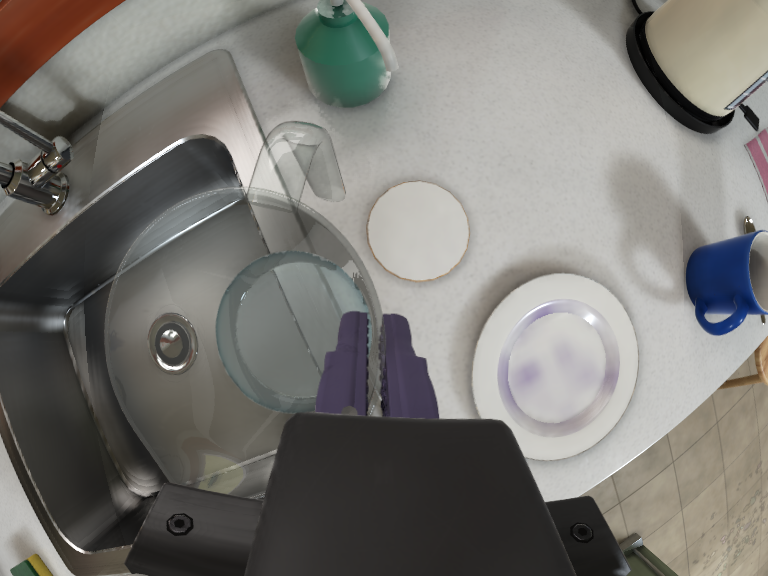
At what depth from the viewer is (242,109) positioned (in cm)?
33.3

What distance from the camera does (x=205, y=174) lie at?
411 mm

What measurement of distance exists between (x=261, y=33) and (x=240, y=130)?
0.129 m

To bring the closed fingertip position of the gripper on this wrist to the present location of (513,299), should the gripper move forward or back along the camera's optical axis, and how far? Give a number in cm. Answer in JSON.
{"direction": "forward", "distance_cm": 14.1}

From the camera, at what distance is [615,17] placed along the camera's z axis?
1.128ft

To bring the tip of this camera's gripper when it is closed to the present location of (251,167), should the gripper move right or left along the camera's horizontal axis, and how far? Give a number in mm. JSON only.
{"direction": "left", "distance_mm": 119}

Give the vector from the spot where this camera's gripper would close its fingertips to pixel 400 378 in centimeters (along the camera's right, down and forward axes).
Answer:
(1.0, 0.9, -5.2)

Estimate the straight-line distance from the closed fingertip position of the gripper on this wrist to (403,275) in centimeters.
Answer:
15.7

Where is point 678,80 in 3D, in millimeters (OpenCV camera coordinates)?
(330, -233, 293)

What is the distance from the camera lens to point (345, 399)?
0.335 feet

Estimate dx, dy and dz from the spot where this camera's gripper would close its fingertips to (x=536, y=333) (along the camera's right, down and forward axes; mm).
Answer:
(138, 21, 147)

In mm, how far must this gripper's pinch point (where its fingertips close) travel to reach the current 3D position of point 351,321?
18

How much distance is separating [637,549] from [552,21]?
6.034 ft

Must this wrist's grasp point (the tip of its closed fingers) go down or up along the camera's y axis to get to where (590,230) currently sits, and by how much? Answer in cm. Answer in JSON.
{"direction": "up", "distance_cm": 7.3}

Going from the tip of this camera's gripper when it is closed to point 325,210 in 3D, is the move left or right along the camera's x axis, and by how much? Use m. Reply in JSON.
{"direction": "left", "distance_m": 0.047}

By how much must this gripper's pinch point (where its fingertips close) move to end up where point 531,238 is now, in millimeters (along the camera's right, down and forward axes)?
(138, -63, 158)

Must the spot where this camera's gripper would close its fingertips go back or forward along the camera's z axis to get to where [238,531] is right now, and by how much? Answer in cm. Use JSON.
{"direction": "back", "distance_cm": 11.9}

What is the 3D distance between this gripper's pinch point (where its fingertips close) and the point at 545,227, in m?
0.232

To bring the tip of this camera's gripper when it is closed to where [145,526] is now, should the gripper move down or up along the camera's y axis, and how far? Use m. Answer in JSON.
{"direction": "down", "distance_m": 0.020}

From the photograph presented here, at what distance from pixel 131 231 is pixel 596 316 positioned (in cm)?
55.1
